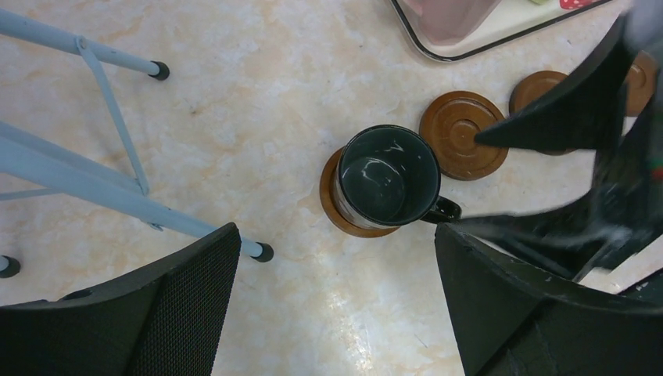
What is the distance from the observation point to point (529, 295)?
7.7 centimetres

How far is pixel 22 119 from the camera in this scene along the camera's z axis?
0.36 metres

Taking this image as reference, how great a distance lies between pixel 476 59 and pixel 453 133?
0.365 ft

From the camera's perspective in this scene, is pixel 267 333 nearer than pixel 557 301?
No

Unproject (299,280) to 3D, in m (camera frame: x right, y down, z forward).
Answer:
(-0.039, 0.097, 0.358)

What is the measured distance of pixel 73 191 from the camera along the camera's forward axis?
0.522 ft

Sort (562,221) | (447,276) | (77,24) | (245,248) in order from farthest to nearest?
(77,24), (245,248), (562,221), (447,276)

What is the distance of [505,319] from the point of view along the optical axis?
3.48 inches

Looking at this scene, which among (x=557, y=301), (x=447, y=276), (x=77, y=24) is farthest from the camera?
(x=77, y=24)

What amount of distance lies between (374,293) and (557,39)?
414 mm

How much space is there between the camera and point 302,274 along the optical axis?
36.0 cm

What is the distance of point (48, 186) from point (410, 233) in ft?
1.04

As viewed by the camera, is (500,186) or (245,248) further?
(500,186)

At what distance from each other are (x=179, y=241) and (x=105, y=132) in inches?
5.79

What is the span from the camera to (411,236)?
37.9 cm

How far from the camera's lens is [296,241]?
36.6 centimetres

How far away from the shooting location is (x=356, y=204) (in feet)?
1.22

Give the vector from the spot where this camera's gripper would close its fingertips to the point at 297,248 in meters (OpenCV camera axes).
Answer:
(-0.043, 0.046, 0.215)

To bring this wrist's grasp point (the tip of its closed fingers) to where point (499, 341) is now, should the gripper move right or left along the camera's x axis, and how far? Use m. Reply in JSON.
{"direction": "right", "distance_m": 0.044}

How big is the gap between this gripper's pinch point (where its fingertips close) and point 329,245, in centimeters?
22.3

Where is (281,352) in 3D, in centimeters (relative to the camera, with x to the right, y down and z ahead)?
(-5.7, 16.7, 34.3)

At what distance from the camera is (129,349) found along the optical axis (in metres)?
0.07

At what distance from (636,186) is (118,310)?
0.19 meters

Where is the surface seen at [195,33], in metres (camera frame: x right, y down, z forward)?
(-0.168, -0.184, 0.400)

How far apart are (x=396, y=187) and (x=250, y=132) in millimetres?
176

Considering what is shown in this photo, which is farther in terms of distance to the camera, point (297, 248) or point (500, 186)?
point (500, 186)

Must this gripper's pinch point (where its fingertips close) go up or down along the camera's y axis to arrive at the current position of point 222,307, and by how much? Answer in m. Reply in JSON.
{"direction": "down", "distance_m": 0.025}
